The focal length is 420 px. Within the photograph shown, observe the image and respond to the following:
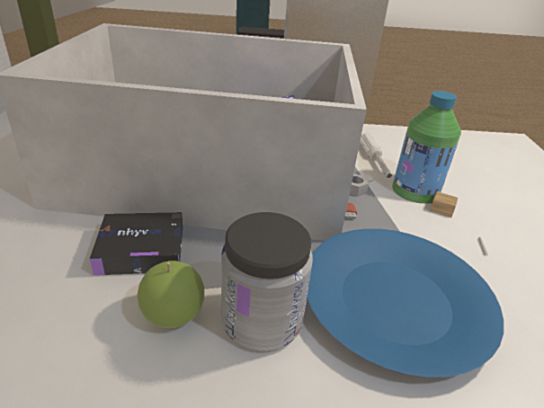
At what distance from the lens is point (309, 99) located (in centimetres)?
66.3

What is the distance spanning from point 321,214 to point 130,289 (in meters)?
0.221

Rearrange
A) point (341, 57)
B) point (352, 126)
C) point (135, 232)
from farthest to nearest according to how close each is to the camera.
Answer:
1. point (341, 57)
2. point (135, 232)
3. point (352, 126)

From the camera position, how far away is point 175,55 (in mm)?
641

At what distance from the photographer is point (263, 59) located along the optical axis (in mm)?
633

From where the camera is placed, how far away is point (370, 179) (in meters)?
0.626

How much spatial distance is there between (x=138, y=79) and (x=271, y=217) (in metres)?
0.430

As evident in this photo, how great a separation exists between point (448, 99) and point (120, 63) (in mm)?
493

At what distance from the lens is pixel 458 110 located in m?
2.566

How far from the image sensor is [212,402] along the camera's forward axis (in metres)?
0.333

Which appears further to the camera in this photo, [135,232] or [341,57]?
[341,57]

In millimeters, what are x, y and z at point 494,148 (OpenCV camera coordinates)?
(399, -99, 747)

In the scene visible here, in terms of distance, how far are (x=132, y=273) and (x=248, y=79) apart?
0.362 metres

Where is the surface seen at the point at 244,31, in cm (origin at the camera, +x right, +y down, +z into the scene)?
(-16.4, -101.8, 240.8)

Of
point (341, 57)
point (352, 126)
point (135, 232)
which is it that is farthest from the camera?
point (341, 57)

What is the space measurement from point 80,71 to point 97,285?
1.026 feet

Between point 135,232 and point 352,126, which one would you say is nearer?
point 352,126

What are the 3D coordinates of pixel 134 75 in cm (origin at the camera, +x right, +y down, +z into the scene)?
(-22.3, -20.9, 66.5)

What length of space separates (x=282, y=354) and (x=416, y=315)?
0.140 metres

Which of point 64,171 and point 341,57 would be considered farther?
point 341,57

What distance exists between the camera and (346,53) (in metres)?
0.575

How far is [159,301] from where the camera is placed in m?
0.355

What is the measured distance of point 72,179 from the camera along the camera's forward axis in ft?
1.597
